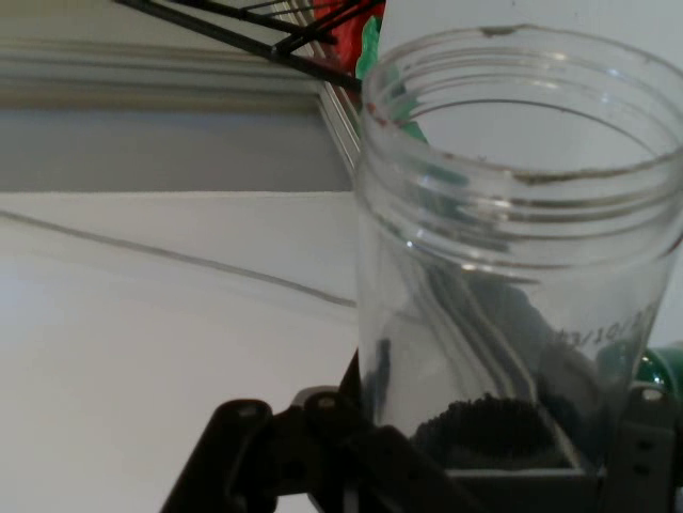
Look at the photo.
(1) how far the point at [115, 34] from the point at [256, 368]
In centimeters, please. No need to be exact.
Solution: 78 cm
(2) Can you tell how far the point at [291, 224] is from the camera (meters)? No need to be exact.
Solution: 0.85 m
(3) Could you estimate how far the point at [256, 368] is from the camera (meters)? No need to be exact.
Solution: 0.65 m
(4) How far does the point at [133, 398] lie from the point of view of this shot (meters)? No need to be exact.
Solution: 0.61 m
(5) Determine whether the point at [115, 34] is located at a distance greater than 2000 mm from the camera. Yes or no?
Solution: no
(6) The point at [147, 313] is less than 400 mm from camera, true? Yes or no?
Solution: no
